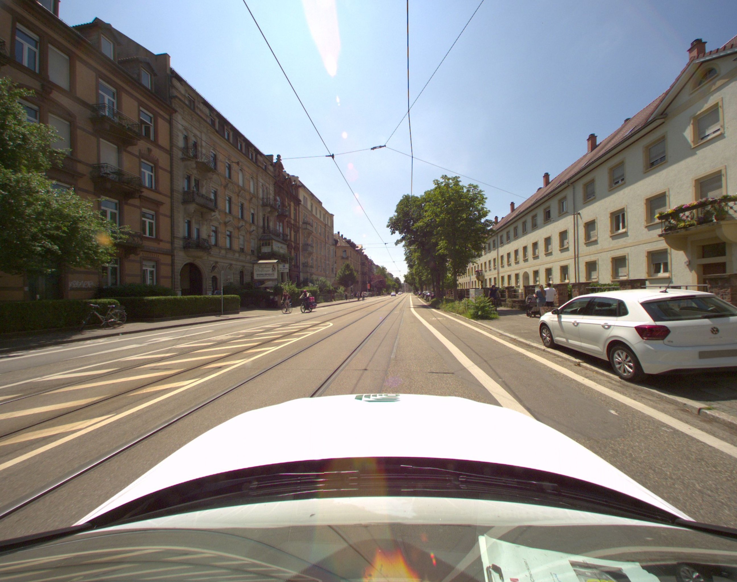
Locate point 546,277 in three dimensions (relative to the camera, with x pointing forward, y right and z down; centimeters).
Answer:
(2749, 1722, -121)

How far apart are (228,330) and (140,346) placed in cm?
314

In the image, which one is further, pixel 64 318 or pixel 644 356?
pixel 64 318

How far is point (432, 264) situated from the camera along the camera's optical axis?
1328 inches

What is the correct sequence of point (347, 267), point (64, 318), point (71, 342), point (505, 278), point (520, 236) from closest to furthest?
1. point (71, 342)
2. point (64, 318)
3. point (520, 236)
4. point (505, 278)
5. point (347, 267)

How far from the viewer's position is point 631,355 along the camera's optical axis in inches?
178

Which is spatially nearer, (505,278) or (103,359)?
(103,359)

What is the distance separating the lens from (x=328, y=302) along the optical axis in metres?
39.5

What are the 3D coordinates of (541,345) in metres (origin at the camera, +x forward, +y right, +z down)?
(7.49, 4.55, 1.51)

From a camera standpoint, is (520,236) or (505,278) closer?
(520,236)

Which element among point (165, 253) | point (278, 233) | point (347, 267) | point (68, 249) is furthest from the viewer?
point (347, 267)

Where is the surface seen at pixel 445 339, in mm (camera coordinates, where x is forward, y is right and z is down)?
(8297, 2178, 1482)

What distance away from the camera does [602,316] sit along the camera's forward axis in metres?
5.24

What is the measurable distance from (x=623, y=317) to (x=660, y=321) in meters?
0.49

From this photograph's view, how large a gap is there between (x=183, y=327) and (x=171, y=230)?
510 inches

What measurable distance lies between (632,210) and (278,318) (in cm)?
2233

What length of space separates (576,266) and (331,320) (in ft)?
67.3

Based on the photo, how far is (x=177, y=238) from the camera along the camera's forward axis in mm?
22069

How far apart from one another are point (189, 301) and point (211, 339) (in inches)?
358

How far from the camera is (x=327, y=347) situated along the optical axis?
747cm

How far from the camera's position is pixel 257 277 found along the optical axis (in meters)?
27.4

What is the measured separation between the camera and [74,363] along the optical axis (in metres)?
6.42

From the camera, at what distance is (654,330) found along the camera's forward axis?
14.0 ft
